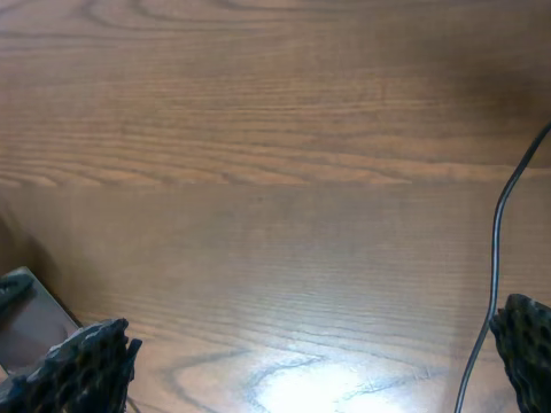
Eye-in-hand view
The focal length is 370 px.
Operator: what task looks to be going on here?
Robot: It's not clear; the gripper is just over a wooden surface with no obvious task underway.
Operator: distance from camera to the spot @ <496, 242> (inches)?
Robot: Close to 13.3 inches.
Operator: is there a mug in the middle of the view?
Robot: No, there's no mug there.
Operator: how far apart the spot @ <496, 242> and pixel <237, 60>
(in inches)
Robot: About 13.8 inches, straight-line.
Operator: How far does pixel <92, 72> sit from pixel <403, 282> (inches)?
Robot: Looks like 18.9 inches.
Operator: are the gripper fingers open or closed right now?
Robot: Open, spread wide apart
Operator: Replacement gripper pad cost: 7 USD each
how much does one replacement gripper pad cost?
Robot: One replacement gripper pad costs 7 USD.
